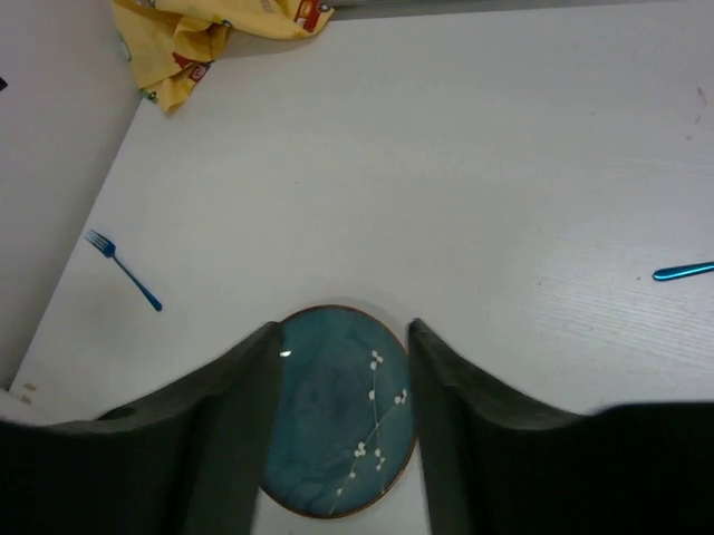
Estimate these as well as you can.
Is it the case that the spot at 267,284 lies farther from the camera than the spot at 678,342?
Yes
Which one is more distant from the lens: the spot at 360,387 or the spot at 646,346?
That would be the spot at 360,387.
How far does the spot at 45,132 lie from the point of view of this shot?
The camera is 692 mm from the spot at 45,132.
depth from camera for the spot at 312,494
It's about 440 mm away.
How far back from the lens is the spot at 440,285?
It's 478 mm away.
